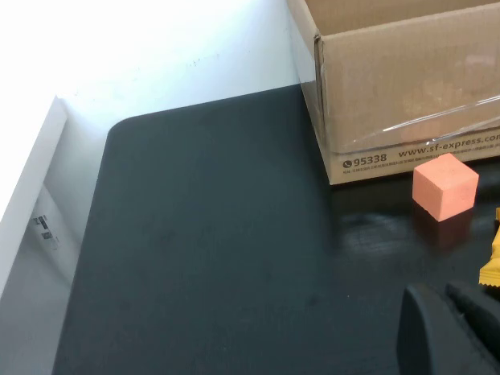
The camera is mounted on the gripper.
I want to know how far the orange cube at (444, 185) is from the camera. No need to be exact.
40 cm
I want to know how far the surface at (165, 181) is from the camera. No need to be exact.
53 cm
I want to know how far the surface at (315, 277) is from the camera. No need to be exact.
39 cm
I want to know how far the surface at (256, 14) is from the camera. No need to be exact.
59 cm
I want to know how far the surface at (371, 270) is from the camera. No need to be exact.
39 cm
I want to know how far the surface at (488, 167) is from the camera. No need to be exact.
46 cm
